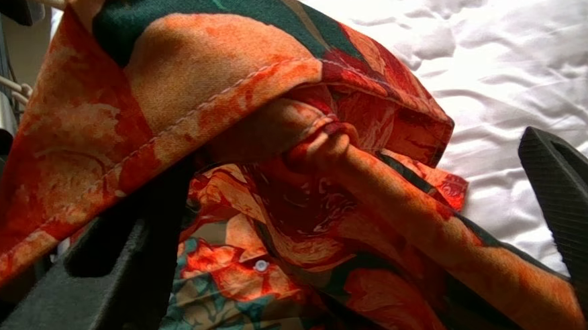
Input: What's the distance from my viewpoint to the point at (384, 17) in cm? Round it.
Output: 60
Input: How far is the point at (548, 122) from me, looking through this camera in cm? Round it.
Output: 54
Input: Please report the distance between the lens and the point at (572, 131). I need it in cm. Round it.
Output: 53
Input: What's the depth to the point at (540, 66) in cm? Round it.
Output: 56
Input: Find the distance between the point at (523, 46) and the camera. I need it in cm. Round it.
Output: 57
Input: Compute the norm of the vector from the point at (556, 18) to the point at (523, 46). I need it in cm. Round it.
Output: 7
Input: Range to the point at (556, 18) in cm? Round it.
Output: 58
